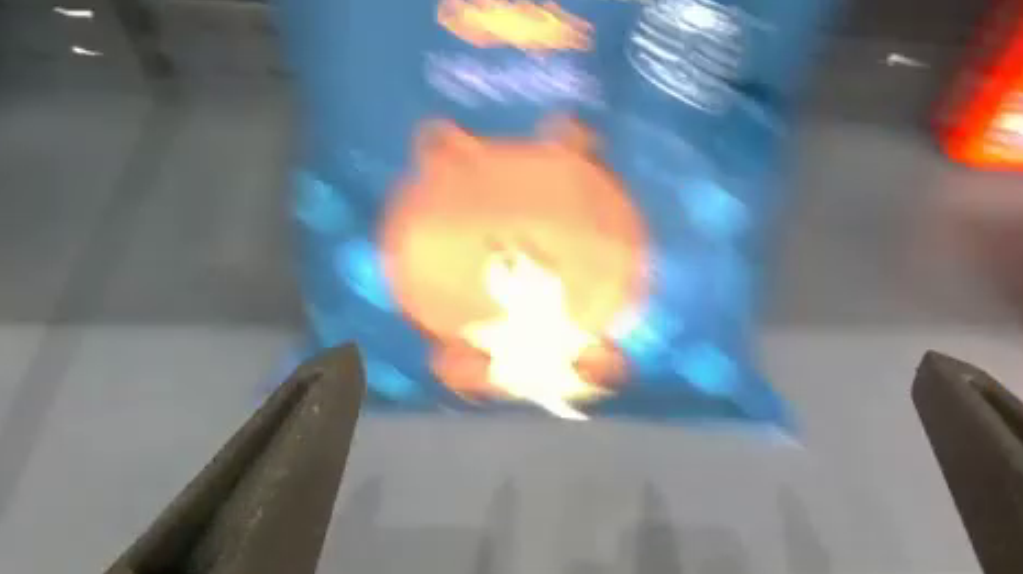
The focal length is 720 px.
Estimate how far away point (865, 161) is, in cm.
43.3
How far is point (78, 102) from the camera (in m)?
0.388
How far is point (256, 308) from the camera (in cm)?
31.8
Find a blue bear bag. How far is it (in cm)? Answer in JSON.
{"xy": [544, 135], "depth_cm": 22.1}
